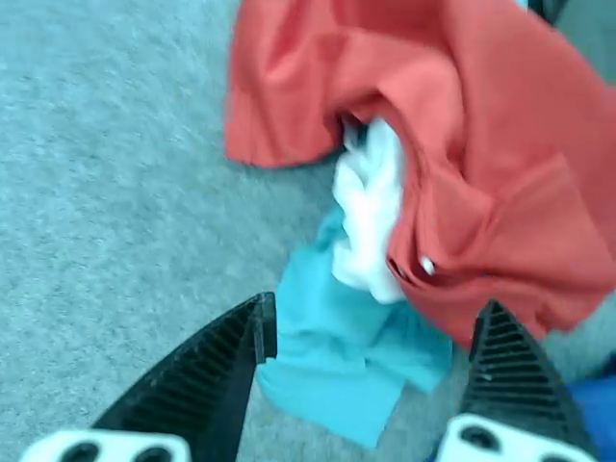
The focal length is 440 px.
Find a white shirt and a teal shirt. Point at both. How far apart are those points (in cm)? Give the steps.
White shirt: pixel (371, 213), depth ≈ 21.6 cm
Teal shirt: pixel (356, 366), depth ≈ 26.6 cm
Offset in the image plane ≈ 9.1 cm
Depth offset = 26.6 − 21.6 = 5.0 cm
Straight-line distance = √(offset in the image plane² + depth offset²) = √(9.1² + 5.0²) = 10.4 cm
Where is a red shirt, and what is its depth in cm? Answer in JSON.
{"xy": [462, 144], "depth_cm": 21.8}
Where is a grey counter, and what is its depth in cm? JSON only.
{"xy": [107, 192], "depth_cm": 27.1}
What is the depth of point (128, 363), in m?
0.278
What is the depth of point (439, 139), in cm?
20.8
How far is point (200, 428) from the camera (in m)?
0.082
